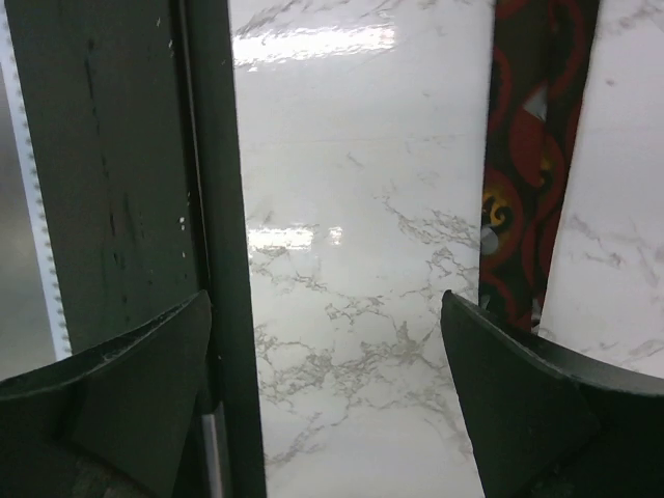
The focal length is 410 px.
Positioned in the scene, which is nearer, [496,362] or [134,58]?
[496,362]

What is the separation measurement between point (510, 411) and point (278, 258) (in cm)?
21.6

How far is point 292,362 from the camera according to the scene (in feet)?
1.013

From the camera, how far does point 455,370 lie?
5.27 inches

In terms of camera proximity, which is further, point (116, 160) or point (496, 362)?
point (116, 160)

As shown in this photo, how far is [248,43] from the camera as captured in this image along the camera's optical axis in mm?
264

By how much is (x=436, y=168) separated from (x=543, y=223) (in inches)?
3.05

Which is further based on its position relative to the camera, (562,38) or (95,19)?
(95,19)

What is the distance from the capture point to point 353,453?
32.0 cm

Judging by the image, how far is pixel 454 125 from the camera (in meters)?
0.261

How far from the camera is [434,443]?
31.0 cm

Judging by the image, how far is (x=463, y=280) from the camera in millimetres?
281

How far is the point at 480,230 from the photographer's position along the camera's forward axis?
0.268 meters

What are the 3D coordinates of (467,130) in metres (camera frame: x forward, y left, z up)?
(0.260, -0.088, 0.077)

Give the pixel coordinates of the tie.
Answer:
(534,156)

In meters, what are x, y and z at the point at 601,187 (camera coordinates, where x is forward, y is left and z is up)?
(0.259, -0.175, 0.040)

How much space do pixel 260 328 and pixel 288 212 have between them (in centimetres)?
9.1

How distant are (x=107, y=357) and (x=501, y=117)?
24.4 centimetres
